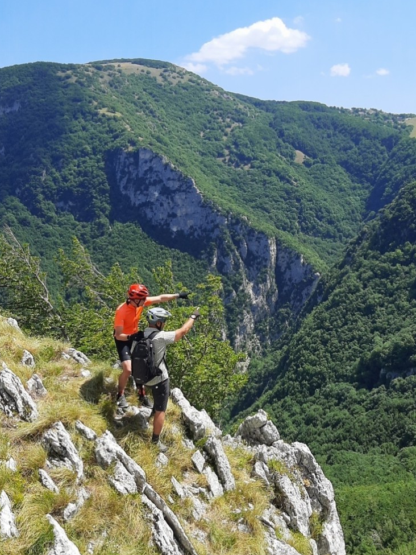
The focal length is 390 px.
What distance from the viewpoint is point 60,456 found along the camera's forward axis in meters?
6.53

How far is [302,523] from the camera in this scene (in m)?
8.44

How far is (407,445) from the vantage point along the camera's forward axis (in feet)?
221

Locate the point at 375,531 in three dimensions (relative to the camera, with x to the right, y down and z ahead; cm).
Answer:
(1774, 2688, 4117)

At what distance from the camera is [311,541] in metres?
8.47

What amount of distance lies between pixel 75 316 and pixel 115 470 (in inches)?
524

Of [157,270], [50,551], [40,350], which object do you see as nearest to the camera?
[50,551]

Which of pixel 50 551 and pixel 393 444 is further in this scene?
pixel 393 444

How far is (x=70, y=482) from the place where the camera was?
6232 mm

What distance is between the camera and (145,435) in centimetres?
786

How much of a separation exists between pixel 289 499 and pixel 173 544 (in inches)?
135

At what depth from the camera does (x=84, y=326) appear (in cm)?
1814

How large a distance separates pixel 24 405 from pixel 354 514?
47.8 meters

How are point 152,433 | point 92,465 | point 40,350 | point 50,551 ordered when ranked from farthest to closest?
point 40,350 > point 152,433 > point 92,465 > point 50,551

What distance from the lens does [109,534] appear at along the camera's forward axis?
5.72 meters

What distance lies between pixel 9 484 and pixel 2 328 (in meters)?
5.31

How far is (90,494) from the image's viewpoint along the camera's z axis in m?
6.19

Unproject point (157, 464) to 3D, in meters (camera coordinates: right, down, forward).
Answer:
(-0.92, 3.47, 7.41)

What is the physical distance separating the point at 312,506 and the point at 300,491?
63 centimetres

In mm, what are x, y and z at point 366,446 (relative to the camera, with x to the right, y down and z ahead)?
(29143, 30948, 70993)

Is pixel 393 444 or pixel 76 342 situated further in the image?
pixel 393 444

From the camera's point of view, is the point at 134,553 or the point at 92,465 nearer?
the point at 134,553

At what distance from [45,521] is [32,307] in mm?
16304
